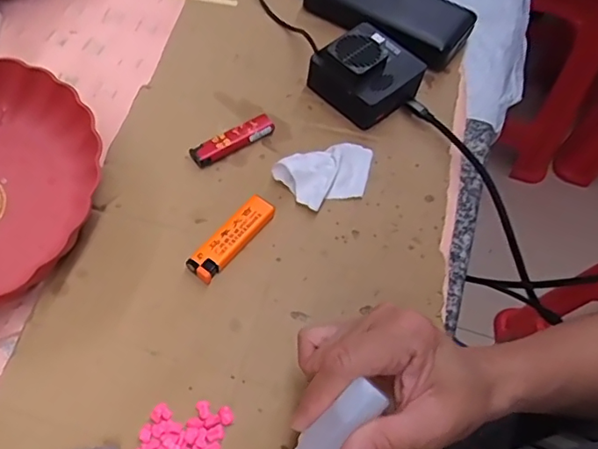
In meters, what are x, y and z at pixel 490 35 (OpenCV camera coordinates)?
(0.186, -0.184, 0.583)

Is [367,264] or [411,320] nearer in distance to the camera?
[411,320]

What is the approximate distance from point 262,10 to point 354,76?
14.6cm

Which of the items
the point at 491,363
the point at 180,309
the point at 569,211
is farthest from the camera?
the point at 569,211

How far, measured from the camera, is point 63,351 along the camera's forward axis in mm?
356

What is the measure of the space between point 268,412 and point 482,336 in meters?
1.00

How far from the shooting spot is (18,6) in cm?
55.1

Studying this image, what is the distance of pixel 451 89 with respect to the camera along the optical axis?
53.9cm

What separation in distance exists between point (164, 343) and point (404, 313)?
174mm

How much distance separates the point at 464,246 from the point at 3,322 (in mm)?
357

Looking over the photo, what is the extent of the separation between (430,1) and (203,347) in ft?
1.35

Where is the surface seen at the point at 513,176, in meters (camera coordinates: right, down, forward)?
(0.570, -0.121, 1.555)

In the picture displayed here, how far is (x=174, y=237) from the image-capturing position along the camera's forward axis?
1.376 feet

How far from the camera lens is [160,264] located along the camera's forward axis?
0.40 m

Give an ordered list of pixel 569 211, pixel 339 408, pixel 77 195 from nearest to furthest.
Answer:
pixel 339 408, pixel 77 195, pixel 569 211

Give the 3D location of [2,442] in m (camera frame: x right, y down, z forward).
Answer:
(-0.193, 0.141, 0.322)

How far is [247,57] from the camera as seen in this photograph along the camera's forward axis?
524mm

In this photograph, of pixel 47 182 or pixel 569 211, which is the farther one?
pixel 569 211

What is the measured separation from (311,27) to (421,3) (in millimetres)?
108

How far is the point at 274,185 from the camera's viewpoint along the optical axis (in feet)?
1.48

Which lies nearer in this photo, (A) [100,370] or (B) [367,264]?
(A) [100,370]

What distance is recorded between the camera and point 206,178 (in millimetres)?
451

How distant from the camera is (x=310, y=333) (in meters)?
0.33
